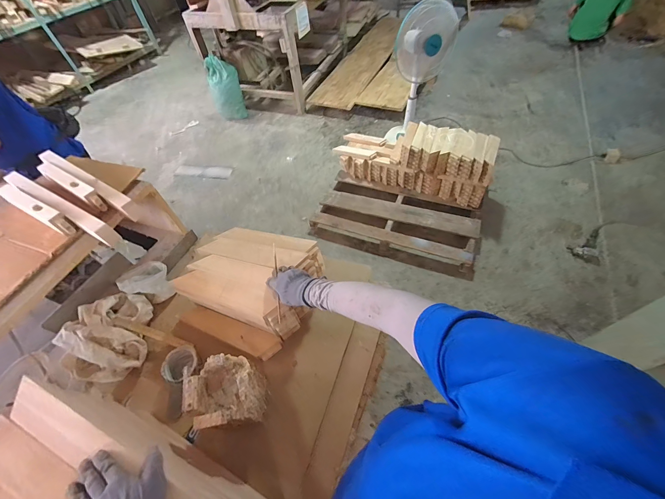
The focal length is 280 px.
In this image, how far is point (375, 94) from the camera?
2489 mm

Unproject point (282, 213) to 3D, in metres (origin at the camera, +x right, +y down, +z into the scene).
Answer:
(-0.345, -0.248, 1.928)

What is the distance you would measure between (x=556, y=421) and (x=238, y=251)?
0.689 metres

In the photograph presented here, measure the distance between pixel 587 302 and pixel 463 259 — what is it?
24.74 inches

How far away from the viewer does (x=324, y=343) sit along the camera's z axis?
27.99 inches

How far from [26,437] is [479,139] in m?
2.004

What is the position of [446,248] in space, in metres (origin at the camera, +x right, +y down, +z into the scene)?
(0.619, -0.004, 1.522)

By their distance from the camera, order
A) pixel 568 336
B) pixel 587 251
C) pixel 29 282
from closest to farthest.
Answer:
pixel 29 282
pixel 568 336
pixel 587 251

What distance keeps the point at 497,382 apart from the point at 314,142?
7.820ft

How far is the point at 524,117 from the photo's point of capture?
225.2cm

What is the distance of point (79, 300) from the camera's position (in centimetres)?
72.0

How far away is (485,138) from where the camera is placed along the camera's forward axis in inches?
63.22

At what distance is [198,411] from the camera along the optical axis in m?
0.533

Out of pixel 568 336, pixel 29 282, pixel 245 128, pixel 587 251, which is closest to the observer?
pixel 29 282

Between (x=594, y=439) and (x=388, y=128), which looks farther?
(x=388, y=128)

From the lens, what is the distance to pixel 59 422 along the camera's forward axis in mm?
446

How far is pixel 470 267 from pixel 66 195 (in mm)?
1650

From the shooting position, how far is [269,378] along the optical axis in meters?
0.675

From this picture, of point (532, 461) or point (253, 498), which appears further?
point (253, 498)

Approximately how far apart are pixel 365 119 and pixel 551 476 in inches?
104.72

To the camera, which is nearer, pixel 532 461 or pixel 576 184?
pixel 532 461

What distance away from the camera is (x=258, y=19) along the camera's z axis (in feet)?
6.935

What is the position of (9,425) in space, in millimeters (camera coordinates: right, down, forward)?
(-516, 282, 450)
